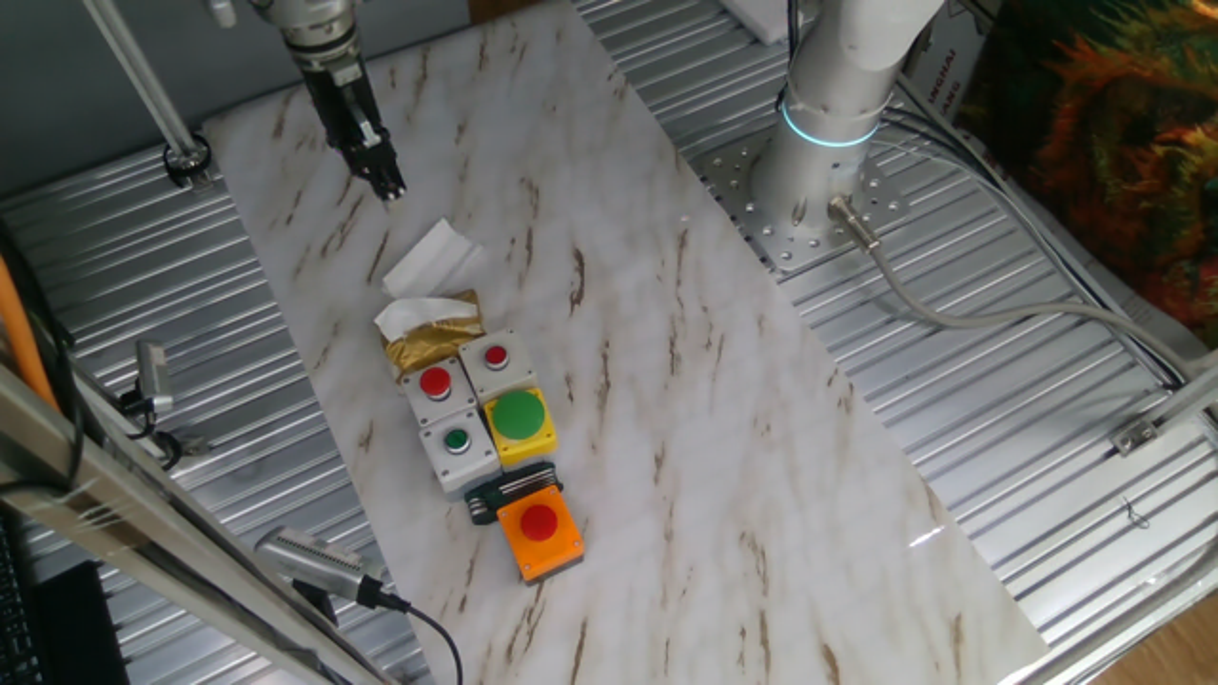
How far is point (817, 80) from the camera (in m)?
1.020
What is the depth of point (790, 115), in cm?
109.4
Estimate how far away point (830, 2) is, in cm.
93.2
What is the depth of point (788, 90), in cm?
108.1
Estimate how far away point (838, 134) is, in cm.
107.3
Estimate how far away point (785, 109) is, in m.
1.105
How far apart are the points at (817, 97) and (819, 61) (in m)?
0.048
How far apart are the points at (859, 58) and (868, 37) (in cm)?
3.5
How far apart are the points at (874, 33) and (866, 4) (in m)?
0.045
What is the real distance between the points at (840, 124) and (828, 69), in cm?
8.3
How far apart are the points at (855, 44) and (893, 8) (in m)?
0.056
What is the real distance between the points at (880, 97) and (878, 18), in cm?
14.4
